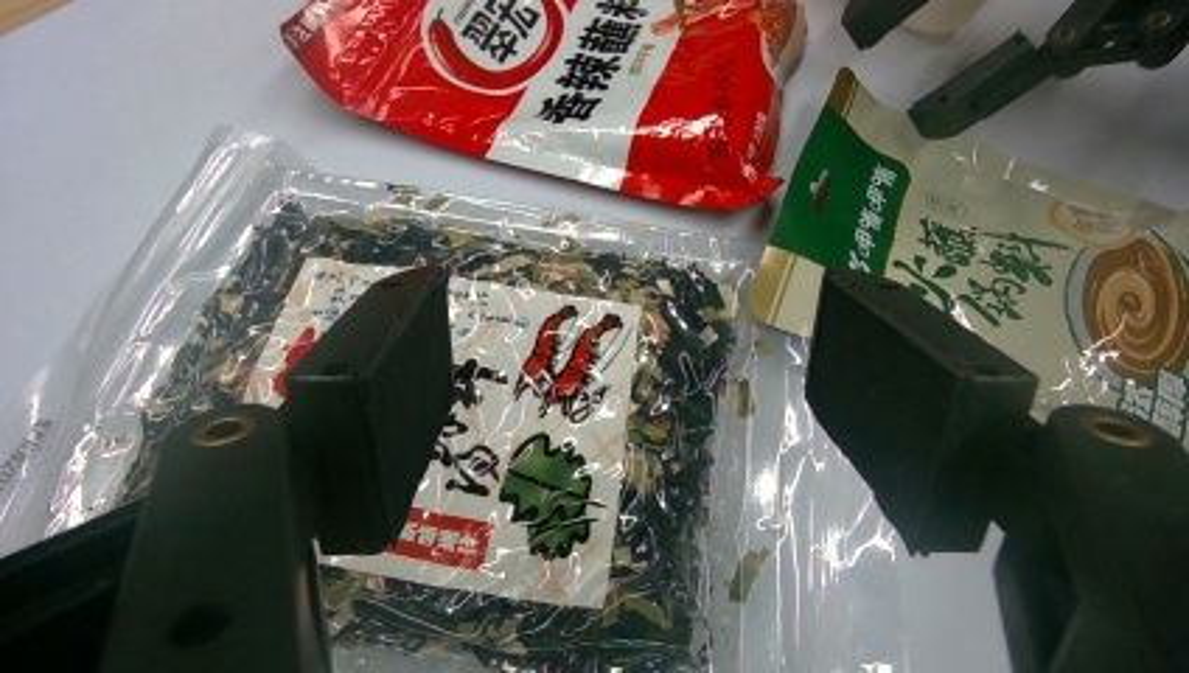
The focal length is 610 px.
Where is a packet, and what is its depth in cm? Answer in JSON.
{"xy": [612, 93], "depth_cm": 26.4}
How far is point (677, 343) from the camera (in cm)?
20.7
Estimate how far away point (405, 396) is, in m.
0.086
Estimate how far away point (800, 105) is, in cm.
28.4
